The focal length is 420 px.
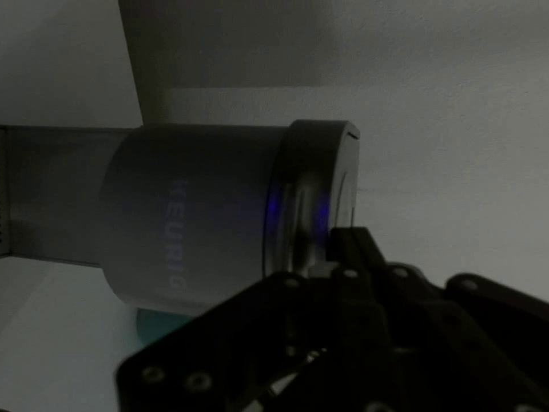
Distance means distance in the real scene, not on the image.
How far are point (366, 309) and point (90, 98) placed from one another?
46.9cm

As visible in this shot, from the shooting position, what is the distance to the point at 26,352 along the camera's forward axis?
1.369ft

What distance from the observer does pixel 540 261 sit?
743mm

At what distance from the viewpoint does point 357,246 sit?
0.15m

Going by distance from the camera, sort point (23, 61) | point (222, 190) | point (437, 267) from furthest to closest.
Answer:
point (437, 267)
point (23, 61)
point (222, 190)

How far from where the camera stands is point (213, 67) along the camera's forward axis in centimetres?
71.2

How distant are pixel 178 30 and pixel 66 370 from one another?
523mm

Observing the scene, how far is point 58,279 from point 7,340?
7.5 centimetres

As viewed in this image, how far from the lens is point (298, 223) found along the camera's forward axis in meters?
0.18

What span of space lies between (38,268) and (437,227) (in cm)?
62.4

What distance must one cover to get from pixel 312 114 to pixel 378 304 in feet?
2.06

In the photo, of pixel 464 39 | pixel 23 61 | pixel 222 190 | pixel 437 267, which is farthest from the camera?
pixel 437 267

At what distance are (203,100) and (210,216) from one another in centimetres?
58.9

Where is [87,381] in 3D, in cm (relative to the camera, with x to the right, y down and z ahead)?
(-22.6, 21.3, 50.9)

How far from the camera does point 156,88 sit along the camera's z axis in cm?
75.6

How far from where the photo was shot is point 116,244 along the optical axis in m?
0.22

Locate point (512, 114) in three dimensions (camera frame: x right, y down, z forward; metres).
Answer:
(0.356, -0.137, 0.625)

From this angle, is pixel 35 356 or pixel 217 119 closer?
pixel 35 356

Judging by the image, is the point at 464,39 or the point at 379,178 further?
the point at 379,178

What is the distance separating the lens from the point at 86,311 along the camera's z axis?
0.50 meters

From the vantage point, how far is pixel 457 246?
0.77 m

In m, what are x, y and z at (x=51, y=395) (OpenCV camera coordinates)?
(-0.240, 0.203, 0.453)

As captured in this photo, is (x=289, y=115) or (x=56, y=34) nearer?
(x=56, y=34)
